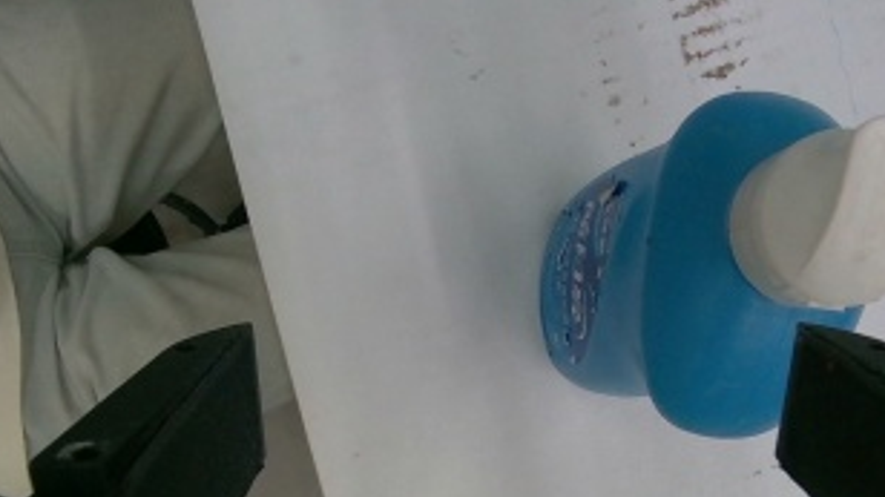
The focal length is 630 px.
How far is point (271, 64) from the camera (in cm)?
29.8
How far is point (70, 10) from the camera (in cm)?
41.3
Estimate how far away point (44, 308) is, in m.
0.408
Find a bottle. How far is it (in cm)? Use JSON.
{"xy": [734, 239], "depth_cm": 12.5}
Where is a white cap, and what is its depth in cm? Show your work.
Location: (831, 205)
Edges: (831, 130), (831, 305)
Apparent size = 305 - 130 = 175 px
Real size: about 3.1 cm
Depth = focal length * real size / apparent size = 630 * 3.1 / 175 = 11.2 cm
